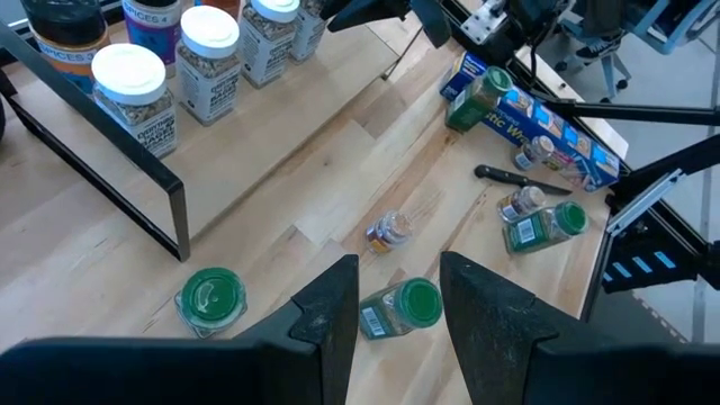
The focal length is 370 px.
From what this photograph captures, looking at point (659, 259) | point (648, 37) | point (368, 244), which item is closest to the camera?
point (368, 244)

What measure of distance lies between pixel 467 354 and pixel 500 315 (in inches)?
0.88

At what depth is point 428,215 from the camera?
0.506m

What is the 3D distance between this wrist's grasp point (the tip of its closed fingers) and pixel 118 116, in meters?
0.268

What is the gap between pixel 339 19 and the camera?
0.370 meters

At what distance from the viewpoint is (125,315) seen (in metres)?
0.325

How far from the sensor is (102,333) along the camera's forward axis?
0.313 metres

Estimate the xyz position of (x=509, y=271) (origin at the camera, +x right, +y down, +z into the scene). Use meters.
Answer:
(0.213, 0.096, 0.527)

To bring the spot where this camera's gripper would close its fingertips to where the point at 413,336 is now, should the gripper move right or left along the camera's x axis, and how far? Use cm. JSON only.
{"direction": "right", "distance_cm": 5.0}

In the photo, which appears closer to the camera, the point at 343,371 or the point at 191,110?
the point at 343,371

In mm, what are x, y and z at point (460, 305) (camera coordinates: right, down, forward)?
(24, 24, 87)

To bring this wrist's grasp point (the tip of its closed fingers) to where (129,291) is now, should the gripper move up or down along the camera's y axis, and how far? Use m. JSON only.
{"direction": "down", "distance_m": 0.060}

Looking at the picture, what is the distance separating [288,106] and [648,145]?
2965 mm

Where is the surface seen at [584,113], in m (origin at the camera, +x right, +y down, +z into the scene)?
(0.401, -0.167, 0.652)

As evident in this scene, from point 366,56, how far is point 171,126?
296 millimetres

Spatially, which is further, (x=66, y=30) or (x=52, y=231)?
(x=52, y=231)

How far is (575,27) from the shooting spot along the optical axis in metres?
2.330

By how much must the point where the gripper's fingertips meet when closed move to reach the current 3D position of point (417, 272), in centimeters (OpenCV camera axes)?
(6.1, 6.6, 35.4)

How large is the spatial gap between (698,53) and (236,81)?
188.07 inches

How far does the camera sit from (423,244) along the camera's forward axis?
48.4 centimetres

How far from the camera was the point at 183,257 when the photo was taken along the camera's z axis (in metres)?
0.346

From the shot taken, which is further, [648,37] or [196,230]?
[648,37]

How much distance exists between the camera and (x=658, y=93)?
9.156 feet

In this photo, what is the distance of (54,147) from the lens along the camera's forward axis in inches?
13.27

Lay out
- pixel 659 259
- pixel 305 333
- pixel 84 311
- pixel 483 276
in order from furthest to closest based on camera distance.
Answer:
pixel 659 259
pixel 84 311
pixel 483 276
pixel 305 333

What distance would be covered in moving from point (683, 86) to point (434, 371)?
390.0 cm
